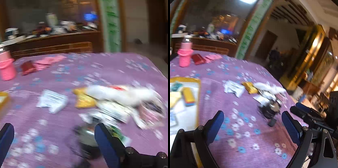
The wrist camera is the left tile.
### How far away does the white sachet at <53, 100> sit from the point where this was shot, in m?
0.349

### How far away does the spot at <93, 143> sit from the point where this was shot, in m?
0.186

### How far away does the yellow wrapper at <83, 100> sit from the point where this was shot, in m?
0.342

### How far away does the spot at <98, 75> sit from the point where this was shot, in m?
0.507

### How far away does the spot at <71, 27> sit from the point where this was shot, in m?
1.231

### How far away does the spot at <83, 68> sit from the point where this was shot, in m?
0.571

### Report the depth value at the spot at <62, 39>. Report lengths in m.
1.219

